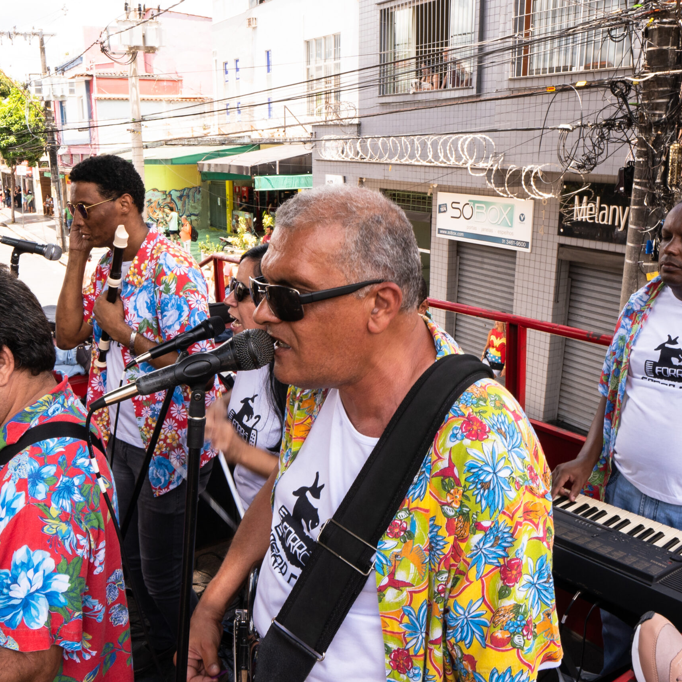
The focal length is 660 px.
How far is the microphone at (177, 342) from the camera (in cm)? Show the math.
Edges: (131, 360), (227, 321)
Physical span parallel to the image plane ≈ 29.9 cm
Span in the image = √((227 − 131)² + (360 − 321)²) = 104 px
Distance from the camera = focal length × physical span ÷ span in the image = 660 × 29.9 ÷ 104 = 189.8 cm
